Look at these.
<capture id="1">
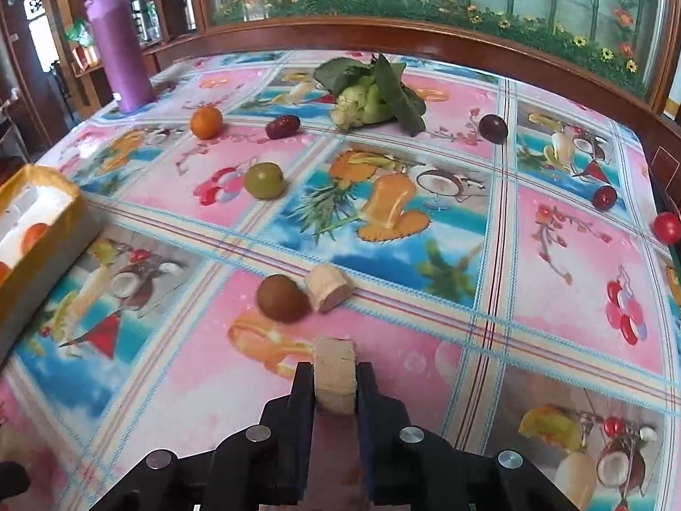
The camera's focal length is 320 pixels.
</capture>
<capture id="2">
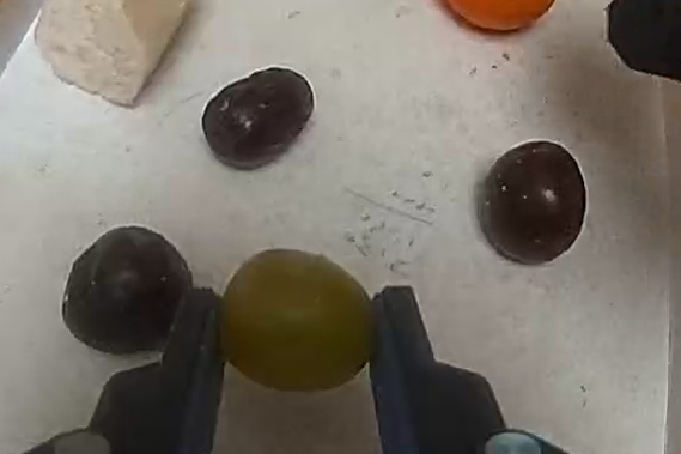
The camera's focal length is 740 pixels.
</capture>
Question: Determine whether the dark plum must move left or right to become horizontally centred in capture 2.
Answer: right

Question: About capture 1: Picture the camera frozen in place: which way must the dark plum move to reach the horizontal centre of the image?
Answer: left

